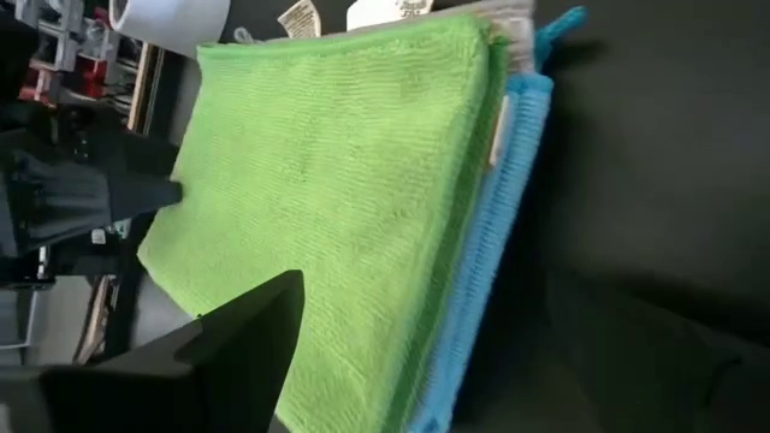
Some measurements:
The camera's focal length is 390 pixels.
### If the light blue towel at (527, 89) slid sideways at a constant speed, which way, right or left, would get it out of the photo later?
left

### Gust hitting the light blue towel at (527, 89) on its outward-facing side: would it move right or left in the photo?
left

